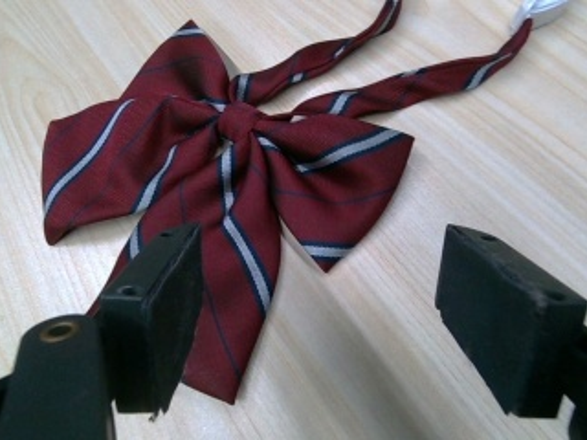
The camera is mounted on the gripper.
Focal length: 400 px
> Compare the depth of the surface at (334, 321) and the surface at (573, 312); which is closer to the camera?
the surface at (573, 312)
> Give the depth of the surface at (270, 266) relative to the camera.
5.5 inches
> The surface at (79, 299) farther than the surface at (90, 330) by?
3.4 inches
